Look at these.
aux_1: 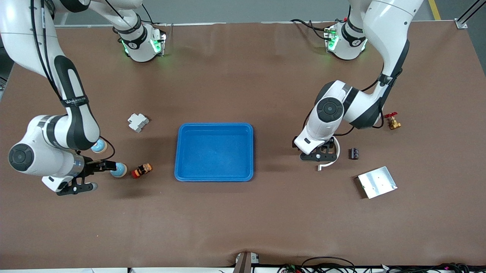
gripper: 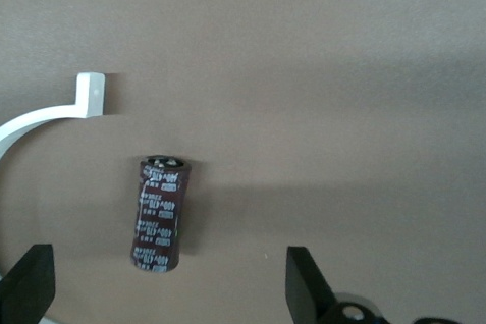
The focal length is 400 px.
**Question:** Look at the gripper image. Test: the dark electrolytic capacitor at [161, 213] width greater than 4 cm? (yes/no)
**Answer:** No

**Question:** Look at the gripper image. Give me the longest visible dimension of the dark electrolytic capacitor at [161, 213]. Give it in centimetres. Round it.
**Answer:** 6 cm

